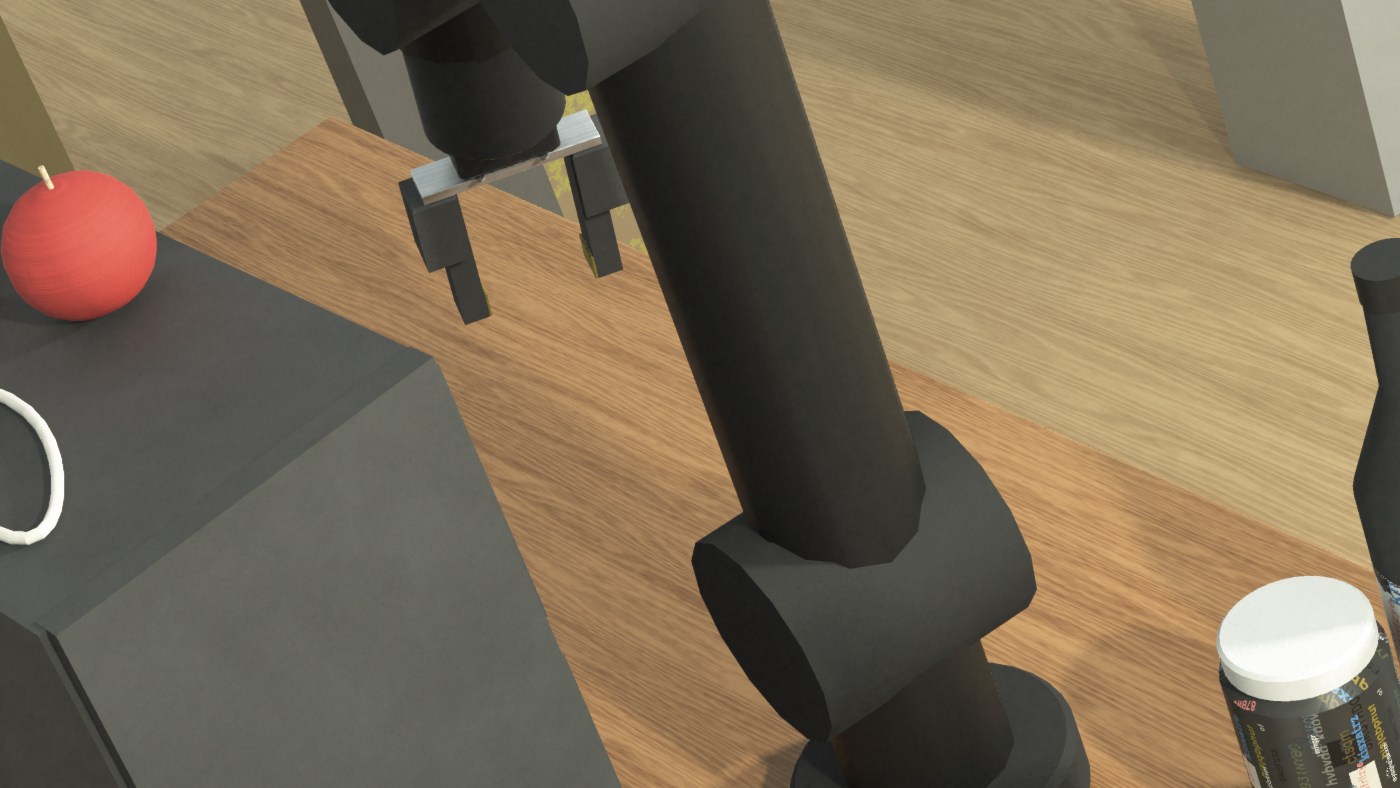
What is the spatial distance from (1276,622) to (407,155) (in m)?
1.04

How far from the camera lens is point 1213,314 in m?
3.53

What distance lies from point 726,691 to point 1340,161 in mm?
1780

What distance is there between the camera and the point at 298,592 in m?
1.38

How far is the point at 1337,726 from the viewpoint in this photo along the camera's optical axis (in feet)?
5.25

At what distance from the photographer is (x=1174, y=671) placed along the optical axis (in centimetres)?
184.2

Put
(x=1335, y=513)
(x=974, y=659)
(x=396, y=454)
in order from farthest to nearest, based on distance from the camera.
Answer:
(x=1335, y=513) → (x=974, y=659) → (x=396, y=454)

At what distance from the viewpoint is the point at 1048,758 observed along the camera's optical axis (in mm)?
1765

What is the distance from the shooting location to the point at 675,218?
1567 millimetres

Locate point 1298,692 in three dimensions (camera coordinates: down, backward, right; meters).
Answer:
(0.128, -1.593, 0.257)

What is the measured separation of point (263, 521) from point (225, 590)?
1.13 inches

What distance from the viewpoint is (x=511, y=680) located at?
4.792 feet

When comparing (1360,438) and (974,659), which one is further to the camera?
(1360,438)

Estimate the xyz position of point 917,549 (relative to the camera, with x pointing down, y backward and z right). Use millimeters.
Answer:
(71, -1683, 99)

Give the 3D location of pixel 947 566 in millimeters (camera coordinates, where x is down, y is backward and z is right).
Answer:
(79, -1686, 113)

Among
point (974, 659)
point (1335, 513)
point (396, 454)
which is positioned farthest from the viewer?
point (1335, 513)

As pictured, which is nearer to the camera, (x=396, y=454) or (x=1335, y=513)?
(x=396, y=454)

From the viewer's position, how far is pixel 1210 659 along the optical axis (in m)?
1.84

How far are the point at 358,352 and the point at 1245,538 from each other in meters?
0.65

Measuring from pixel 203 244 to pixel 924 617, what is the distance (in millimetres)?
951

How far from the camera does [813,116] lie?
405.8 centimetres

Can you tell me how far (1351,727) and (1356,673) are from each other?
2.5 centimetres
